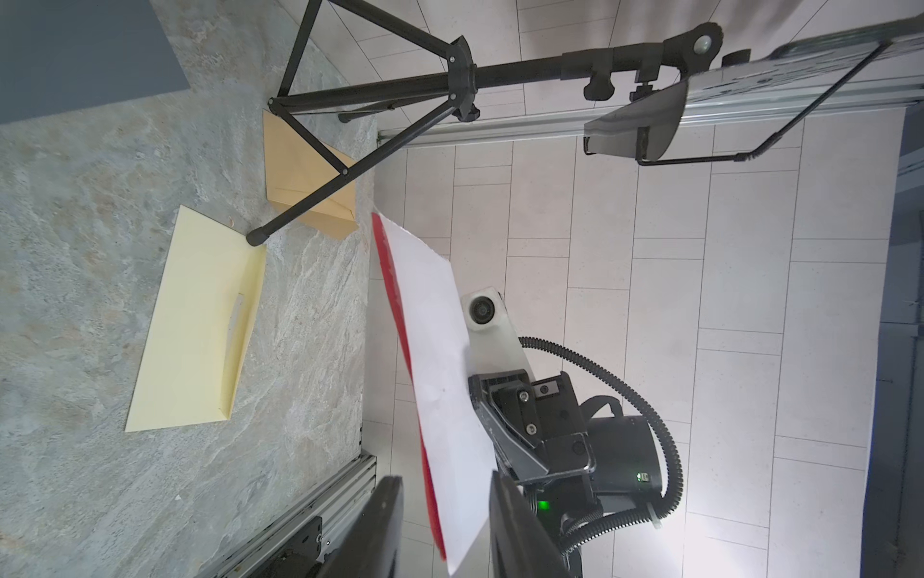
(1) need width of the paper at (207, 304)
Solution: Around 10.7 cm
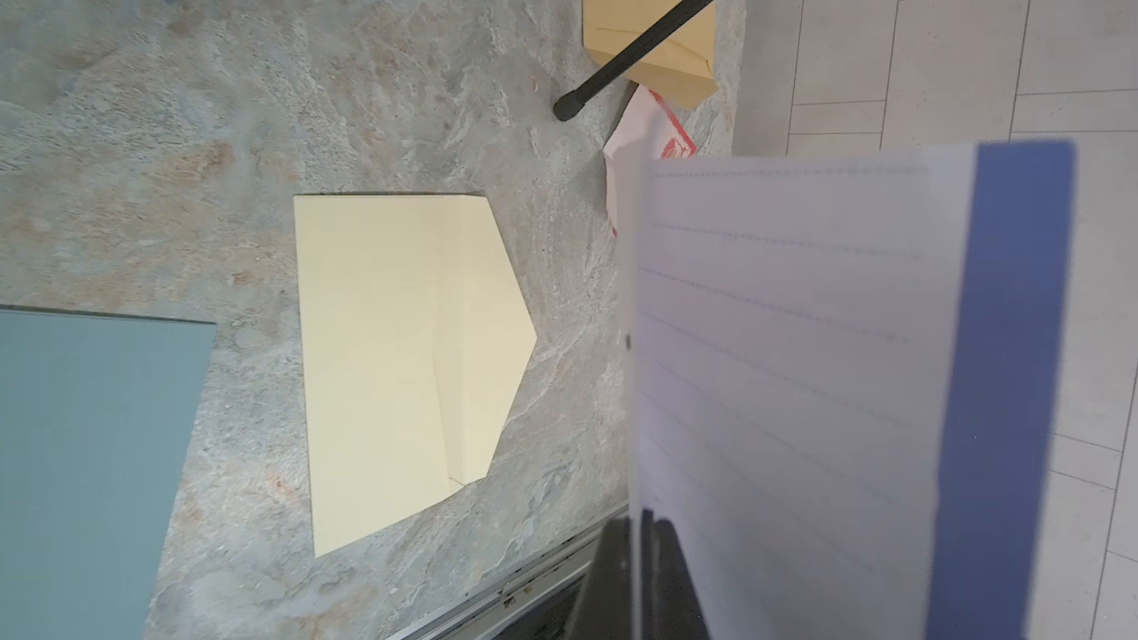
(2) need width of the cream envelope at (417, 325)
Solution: Around 16.7 cm
